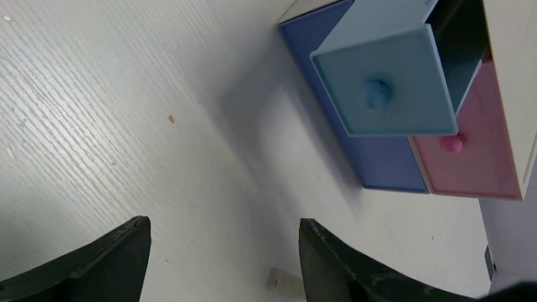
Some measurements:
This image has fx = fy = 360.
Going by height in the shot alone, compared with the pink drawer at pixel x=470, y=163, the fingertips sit lower.
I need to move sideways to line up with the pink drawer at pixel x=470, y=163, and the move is 21.9cm right.
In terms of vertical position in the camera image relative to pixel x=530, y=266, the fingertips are further up.
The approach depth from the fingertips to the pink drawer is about 14.3cm.
